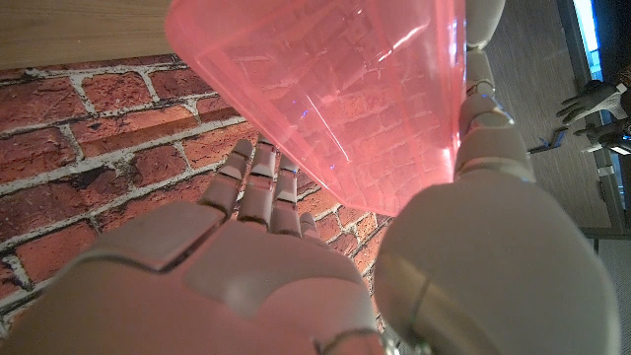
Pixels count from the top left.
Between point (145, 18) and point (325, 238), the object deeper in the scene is point (325, 238).
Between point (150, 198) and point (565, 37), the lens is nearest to point (150, 198).
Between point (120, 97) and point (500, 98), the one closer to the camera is point (120, 97).
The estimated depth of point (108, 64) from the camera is 37.6 centimetres.
